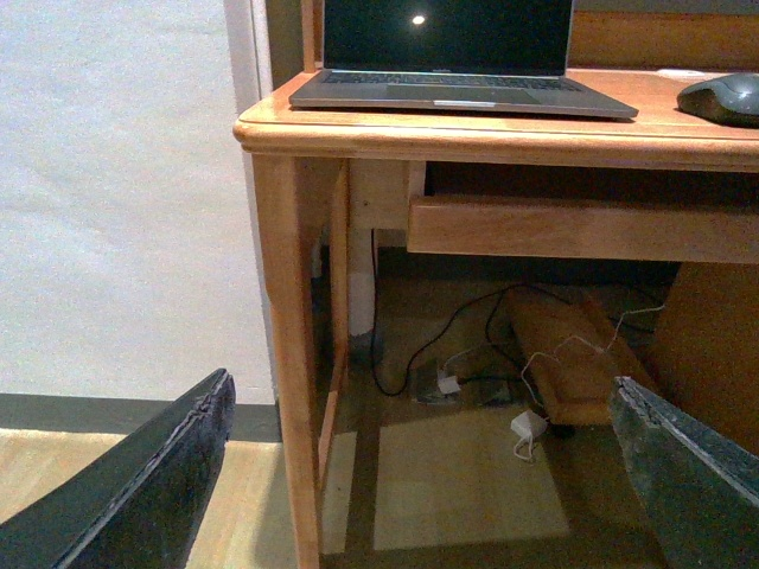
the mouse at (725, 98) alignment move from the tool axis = 0.28 m to the right, 0.01 m up
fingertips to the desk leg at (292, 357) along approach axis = 0.32 m
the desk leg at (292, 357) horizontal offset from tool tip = 0.10 m to the left
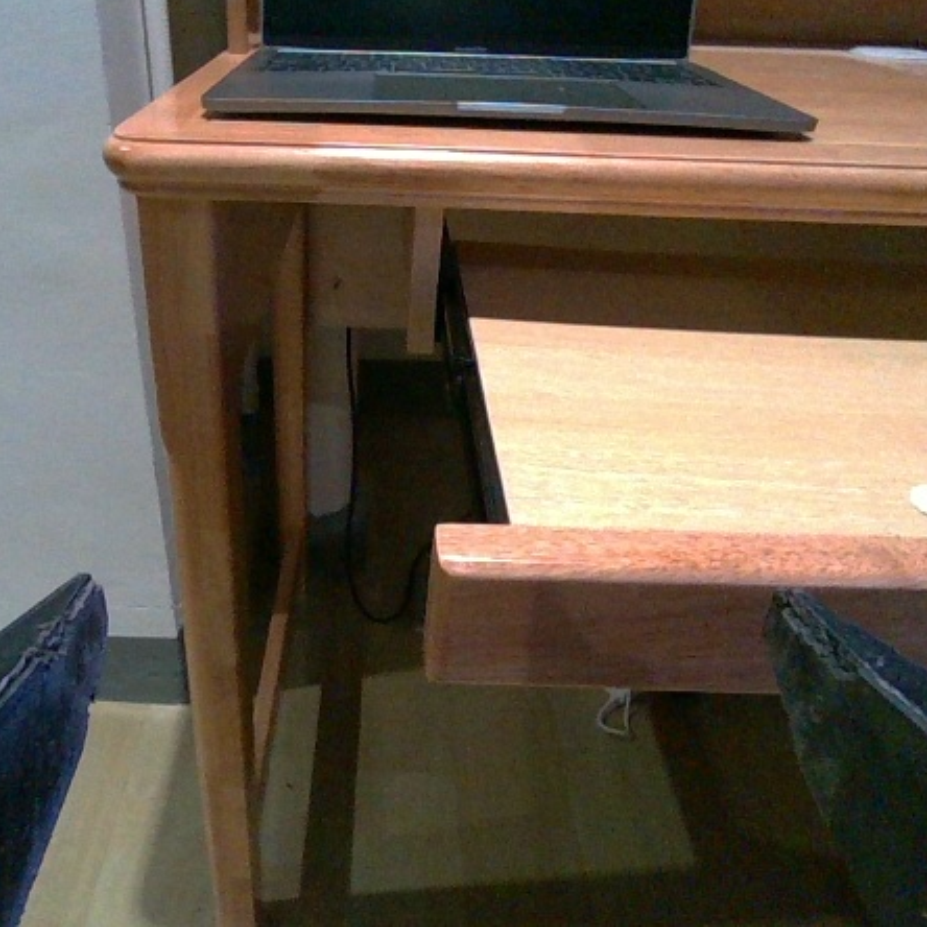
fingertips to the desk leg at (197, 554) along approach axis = 0.32 m
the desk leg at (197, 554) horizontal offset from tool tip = 0.11 m to the left
